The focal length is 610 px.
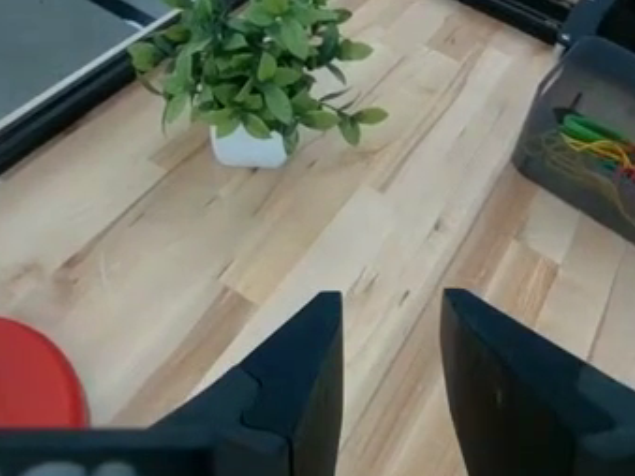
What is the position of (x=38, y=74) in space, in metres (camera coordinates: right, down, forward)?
(-0.793, -0.468, 1.738)

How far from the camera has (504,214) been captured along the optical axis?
521 millimetres

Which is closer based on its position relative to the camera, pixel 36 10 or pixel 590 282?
pixel 590 282

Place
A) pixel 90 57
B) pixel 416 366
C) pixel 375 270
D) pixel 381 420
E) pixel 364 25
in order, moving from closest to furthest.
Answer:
1. pixel 381 420
2. pixel 416 366
3. pixel 375 270
4. pixel 364 25
5. pixel 90 57

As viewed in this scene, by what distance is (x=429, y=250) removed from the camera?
0.487 meters

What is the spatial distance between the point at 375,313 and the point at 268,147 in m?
0.158

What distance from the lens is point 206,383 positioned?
1.315ft

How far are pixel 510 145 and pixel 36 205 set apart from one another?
41.6cm

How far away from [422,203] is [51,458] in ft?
1.615

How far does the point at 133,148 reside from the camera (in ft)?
1.663

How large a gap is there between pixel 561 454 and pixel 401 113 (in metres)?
0.538

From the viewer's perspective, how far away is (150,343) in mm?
411

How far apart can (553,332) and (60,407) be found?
0.342 meters

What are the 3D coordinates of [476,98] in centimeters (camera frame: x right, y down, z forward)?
(16.3, -14.3, 60.8)

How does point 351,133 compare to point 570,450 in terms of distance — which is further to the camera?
point 351,133

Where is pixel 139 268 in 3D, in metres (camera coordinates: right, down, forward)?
(-0.127, 0.022, 0.443)

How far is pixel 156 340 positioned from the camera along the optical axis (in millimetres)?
413

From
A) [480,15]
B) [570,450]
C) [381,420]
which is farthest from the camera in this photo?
[480,15]

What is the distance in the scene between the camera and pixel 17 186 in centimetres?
46.9

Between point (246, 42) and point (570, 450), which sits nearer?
point (570, 450)

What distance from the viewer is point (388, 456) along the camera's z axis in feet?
1.273

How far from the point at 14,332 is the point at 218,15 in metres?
0.239

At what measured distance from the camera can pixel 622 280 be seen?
49.5 centimetres
